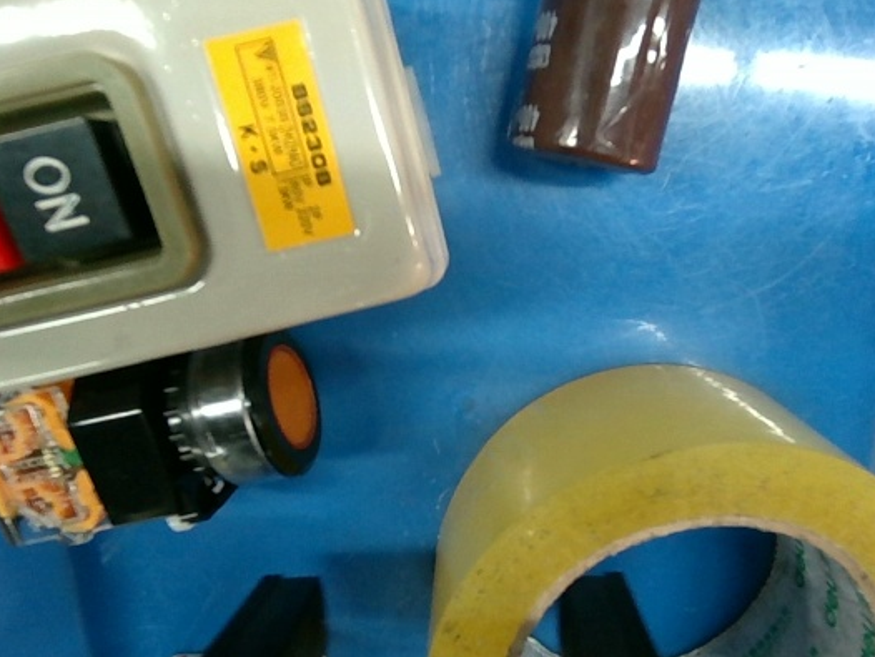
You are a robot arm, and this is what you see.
The 3D distance between the tape located at (692, 549) and the yellow sticker located at (286, 138) comes to 6 inches.
From the camera's viewpoint, the closer of the tape and the grey switch box is the grey switch box.
The distance from the camera to the yellow sticker is 4 inches.
